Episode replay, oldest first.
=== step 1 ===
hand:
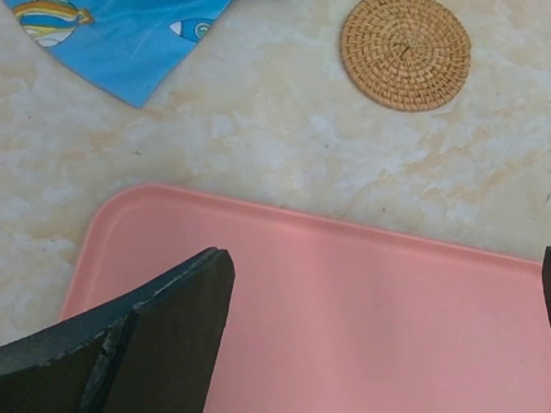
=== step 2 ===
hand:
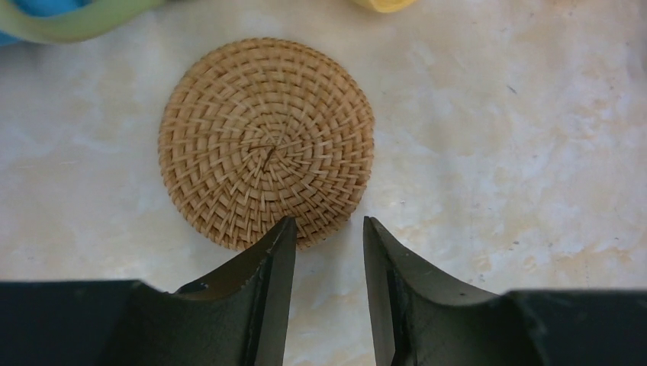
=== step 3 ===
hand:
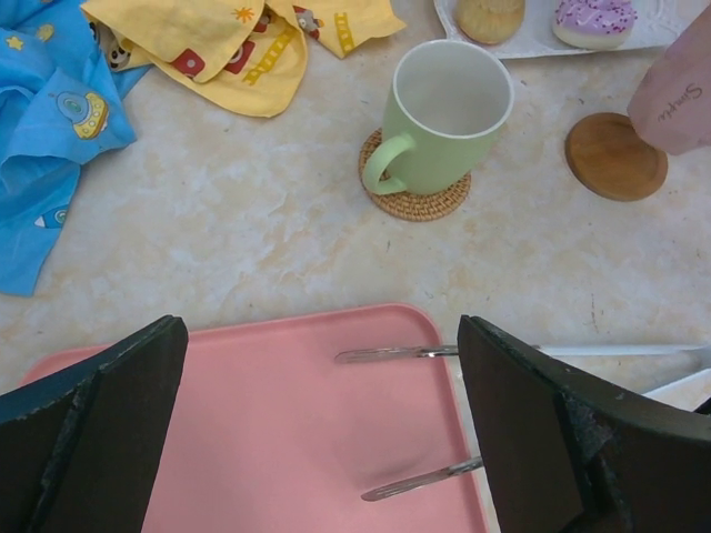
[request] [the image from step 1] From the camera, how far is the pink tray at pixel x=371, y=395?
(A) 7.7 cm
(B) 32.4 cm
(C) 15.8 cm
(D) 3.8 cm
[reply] (B)
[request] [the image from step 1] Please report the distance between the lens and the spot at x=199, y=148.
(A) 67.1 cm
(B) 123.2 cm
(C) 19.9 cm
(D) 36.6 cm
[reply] (D)
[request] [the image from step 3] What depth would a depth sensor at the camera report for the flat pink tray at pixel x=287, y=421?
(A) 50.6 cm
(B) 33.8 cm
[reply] (B)
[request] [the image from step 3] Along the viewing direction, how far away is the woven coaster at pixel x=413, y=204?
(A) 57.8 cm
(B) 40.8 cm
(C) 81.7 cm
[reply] (B)
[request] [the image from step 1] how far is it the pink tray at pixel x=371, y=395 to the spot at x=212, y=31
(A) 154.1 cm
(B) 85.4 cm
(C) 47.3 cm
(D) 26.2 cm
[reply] (D)
